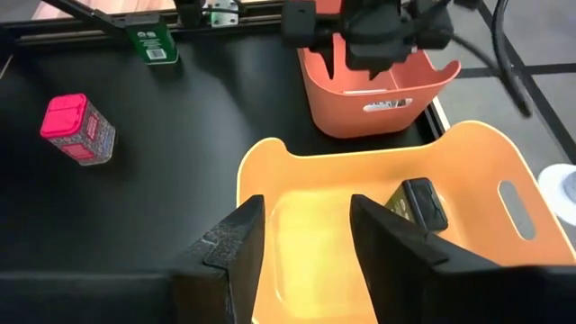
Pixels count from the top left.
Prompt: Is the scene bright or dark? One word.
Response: Bright

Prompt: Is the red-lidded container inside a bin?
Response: No, it is standing on the black surface.

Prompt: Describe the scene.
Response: A dark gripper reaches over a light orange bin that holds a small container with a black top. A red-lidded container and a green box sit on the black surface nearby. A second, redder bin stands at the back, with parts of dark equipment above it.

Prompt: Work out whether the surface at (418, 37) or the surface at (238, 292) is the more distant one.
Response: surface at (418, 37)

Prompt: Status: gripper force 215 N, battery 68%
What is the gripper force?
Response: The gripper force is 215 N.

Prompt: Work out which of the point at pixel (418, 206) and the surface at (48, 149) is closer to the camera.
Response: point at pixel (418, 206)

